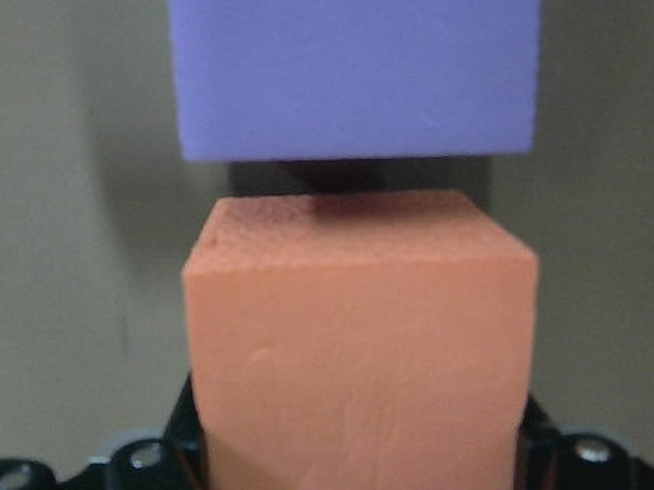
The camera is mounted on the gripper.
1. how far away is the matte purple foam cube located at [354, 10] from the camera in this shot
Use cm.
10.7 cm
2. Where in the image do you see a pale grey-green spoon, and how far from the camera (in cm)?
This image doesn't seem to have a pale grey-green spoon in it.
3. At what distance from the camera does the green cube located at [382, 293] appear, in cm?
I can't find the green cube in this picture.
